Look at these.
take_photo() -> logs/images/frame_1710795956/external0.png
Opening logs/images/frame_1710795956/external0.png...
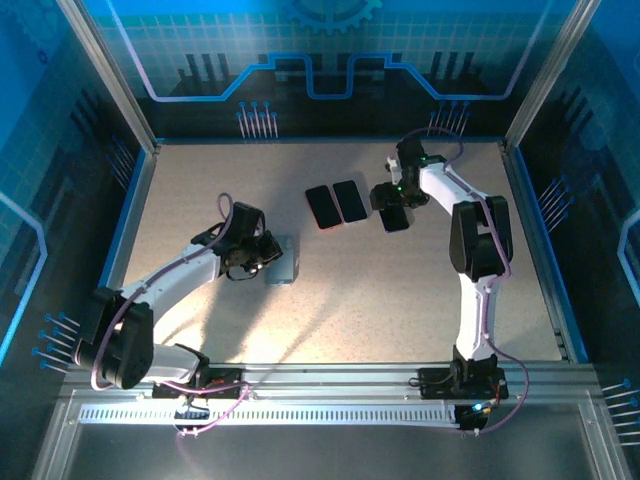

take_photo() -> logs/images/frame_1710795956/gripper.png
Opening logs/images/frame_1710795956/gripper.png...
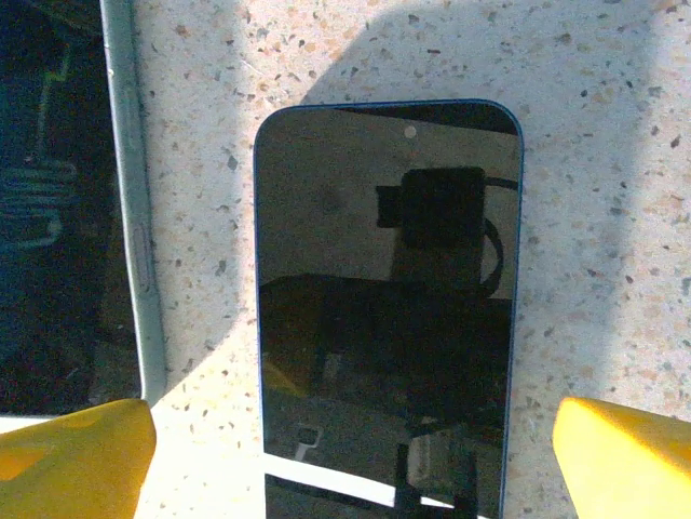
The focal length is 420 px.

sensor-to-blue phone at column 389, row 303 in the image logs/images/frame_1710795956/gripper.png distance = 0.118 m
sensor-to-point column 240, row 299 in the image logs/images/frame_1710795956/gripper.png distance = 0.133 m
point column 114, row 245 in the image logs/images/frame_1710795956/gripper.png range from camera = 0.128 m
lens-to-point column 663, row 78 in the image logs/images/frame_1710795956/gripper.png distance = 0.109 m
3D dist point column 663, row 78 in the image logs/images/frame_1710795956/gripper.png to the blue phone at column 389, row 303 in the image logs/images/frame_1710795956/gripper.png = 0.092 m
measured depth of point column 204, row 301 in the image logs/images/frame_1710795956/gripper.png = 0.135 m
